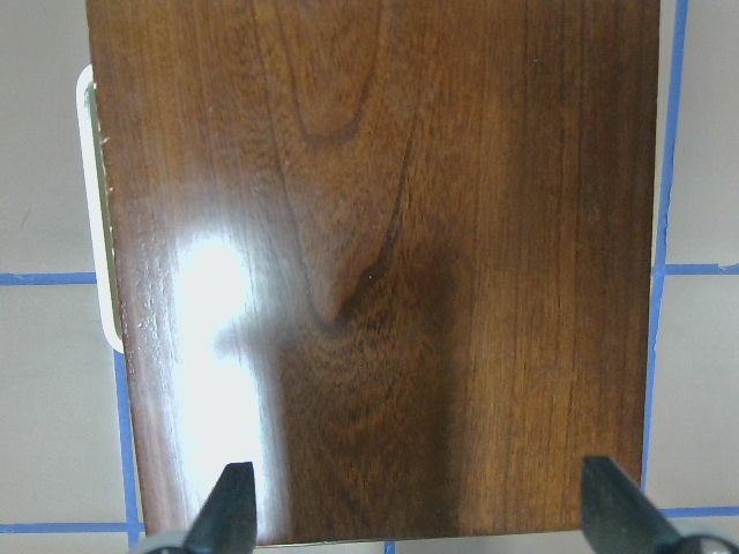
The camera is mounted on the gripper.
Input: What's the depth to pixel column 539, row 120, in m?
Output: 0.250
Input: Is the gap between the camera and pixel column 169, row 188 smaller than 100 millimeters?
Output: no
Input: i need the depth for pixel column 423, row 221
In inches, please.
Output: 10.1
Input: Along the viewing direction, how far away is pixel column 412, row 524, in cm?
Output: 28.3
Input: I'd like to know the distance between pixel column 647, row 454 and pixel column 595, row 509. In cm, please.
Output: 43.7
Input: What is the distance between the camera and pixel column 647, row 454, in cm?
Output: 50.9
